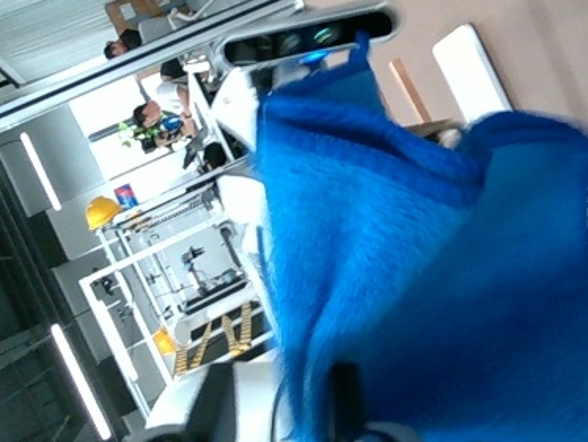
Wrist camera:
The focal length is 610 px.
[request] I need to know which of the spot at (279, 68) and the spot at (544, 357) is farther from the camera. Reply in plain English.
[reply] The spot at (279, 68) is further.
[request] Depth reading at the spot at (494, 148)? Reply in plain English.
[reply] 7.2 inches.
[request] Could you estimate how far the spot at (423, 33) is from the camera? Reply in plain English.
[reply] Estimated at 35.1 inches.
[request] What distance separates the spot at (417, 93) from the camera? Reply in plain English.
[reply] The depth is 39.5 inches.
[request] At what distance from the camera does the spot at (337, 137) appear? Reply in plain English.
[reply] Maybe 6.5 inches.
